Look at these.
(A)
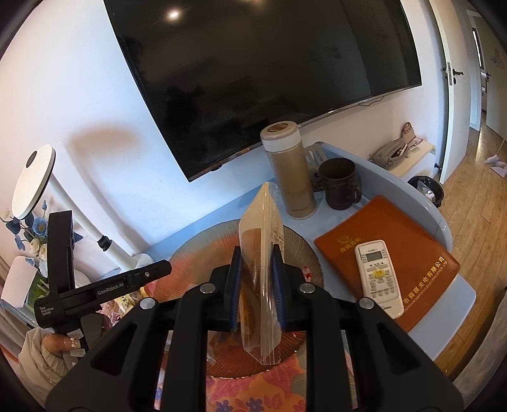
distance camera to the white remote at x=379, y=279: 20.7 cm.
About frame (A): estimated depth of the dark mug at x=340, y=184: 31.8 cm.
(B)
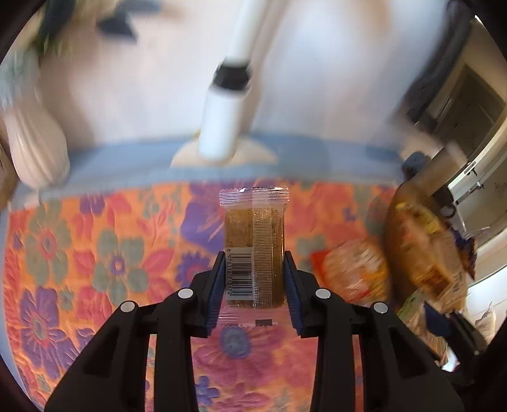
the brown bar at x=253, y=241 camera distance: 11.3 cm.
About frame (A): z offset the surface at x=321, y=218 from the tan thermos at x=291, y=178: 5.4 cm.
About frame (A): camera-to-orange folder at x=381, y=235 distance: 27.0 cm.
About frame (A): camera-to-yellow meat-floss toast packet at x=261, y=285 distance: 10.6 cm.
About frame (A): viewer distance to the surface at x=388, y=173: 29.7 cm.
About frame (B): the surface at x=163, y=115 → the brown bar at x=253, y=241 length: 23.2 cm.
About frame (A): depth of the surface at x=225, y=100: 30.9 cm.
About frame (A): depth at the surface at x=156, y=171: 41.1 cm.
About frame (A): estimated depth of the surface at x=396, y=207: 29.0 cm.
